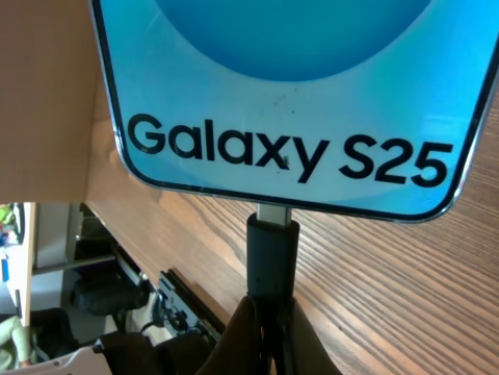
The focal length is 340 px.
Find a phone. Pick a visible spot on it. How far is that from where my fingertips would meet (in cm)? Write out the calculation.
Where the fingertips would meet: at (269, 310), depth ≈ 9.5 cm
Phone: at (305, 104), depth ≈ 6.1 cm
Ahead = object depth − fingertip depth = 6.1 − 9.5 = -3.4 cm
Right of the fingertips ≈ 0.7 cm
Down from the fingertips ≈ -5.0 cm
Distance = √(ahead² + right² + down²) = √((-3.4)² + 0.7² + (-5.0)²) = 6.1 cm
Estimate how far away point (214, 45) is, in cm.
6.0
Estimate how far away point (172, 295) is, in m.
0.490
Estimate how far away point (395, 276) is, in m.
0.283
